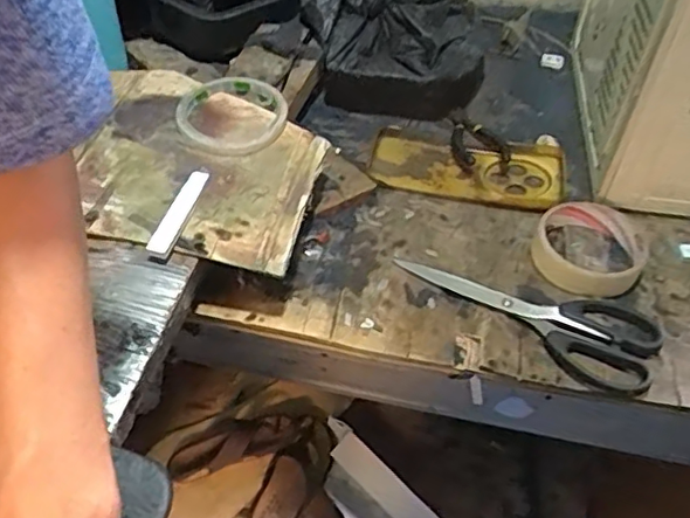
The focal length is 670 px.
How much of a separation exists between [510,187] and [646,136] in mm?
111

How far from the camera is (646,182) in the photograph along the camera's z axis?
22.87 inches

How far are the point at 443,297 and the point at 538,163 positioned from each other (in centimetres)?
17.7

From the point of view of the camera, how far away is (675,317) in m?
0.52

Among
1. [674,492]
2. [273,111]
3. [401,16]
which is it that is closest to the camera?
[273,111]

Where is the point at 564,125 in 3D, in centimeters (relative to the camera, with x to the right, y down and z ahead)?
(20.6, -12.5, 65.0)

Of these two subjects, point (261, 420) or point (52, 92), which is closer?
point (52, 92)

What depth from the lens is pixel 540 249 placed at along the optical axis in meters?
0.55

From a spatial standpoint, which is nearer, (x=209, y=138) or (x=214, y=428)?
(x=209, y=138)

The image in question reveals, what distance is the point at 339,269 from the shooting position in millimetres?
522

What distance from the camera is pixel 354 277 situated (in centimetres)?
51.6

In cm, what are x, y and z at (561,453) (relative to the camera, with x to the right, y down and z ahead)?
(41.0, 36.8, 129.0)

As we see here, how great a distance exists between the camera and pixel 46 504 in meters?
0.28

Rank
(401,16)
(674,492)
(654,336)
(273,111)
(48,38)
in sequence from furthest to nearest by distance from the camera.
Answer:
(674,492) → (401,16) → (273,111) → (654,336) → (48,38)

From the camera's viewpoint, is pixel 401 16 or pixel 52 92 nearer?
pixel 52 92

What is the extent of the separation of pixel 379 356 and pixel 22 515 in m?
0.27

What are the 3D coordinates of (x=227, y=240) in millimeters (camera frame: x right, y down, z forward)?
(-83, -13, 466)

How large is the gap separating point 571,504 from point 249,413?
61.5 cm

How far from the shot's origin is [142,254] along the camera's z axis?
0.45 meters

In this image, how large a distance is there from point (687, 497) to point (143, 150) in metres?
1.12

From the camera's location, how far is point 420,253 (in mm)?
541

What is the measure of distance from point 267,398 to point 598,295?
917 millimetres

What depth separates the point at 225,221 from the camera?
18.68 inches
